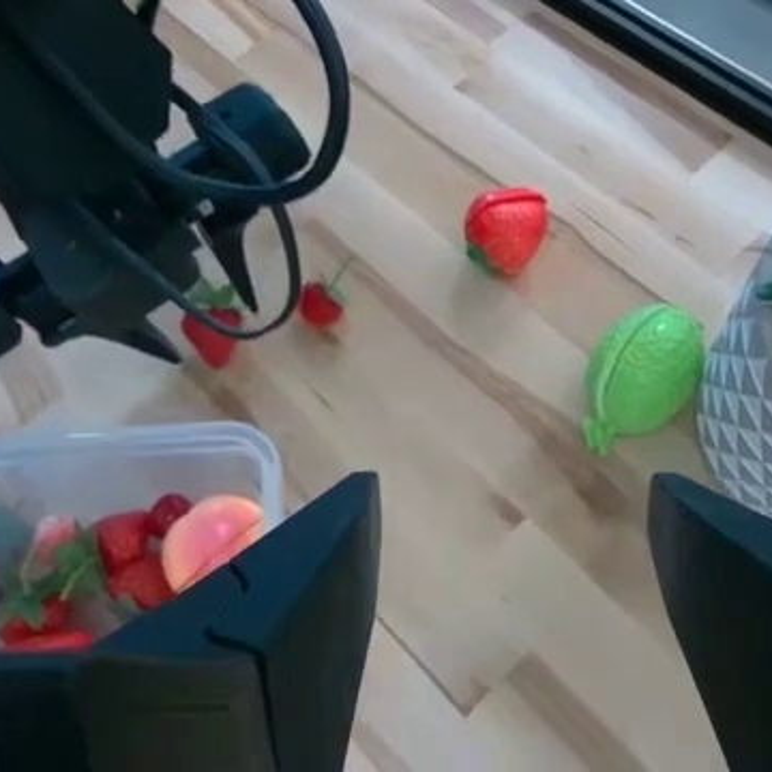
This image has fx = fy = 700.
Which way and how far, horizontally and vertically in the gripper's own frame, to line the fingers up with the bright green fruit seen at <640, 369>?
right: 7.5 cm, down: 5.8 cm

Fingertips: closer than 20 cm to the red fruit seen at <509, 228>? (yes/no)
no

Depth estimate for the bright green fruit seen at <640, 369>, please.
roughly 34.3 cm

